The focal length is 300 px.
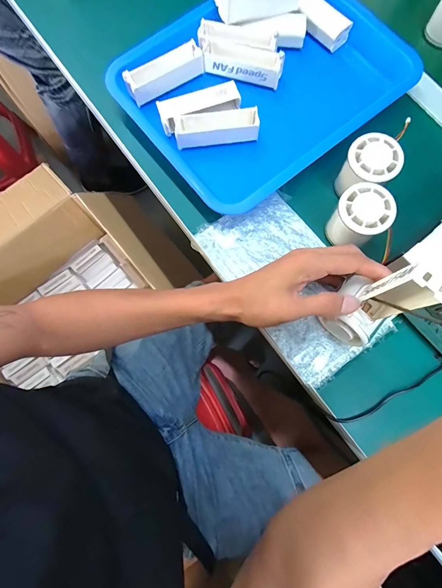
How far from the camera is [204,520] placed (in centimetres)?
44.5

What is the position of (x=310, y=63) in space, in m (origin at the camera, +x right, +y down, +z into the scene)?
(0.126, -0.320, 0.432)

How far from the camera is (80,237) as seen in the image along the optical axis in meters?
0.878

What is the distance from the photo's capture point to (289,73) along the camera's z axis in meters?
0.427

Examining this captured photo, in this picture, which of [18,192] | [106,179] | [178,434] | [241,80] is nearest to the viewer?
[241,80]

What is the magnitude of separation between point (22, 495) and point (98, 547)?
0.240 feet

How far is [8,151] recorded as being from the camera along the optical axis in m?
1.080

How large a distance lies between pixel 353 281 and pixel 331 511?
20.7cm

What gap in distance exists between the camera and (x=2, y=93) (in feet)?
3.439

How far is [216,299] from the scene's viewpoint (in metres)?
0.303

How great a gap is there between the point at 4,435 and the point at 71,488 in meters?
0.076

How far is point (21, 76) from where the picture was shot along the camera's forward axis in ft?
3.227

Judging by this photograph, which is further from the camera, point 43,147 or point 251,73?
point 43,147

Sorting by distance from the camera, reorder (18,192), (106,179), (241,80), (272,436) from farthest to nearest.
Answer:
1. (106,179)
2. (18,192)
3. (272,436)
4. (241,80)

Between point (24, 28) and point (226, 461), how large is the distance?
103.0 centimetres

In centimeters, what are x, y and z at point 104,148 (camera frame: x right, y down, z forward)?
(-40.7, -51.0, 109.6)

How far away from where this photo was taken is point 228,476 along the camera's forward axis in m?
0.492

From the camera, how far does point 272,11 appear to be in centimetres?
40.8

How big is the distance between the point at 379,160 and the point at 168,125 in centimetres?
24.9

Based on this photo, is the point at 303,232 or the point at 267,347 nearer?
the point at 303,232

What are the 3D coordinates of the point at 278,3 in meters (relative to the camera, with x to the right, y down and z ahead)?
(0.075, -0.374, 0.404)

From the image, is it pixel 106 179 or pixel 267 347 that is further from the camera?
pixel 106 179

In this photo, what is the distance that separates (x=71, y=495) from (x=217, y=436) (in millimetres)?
320
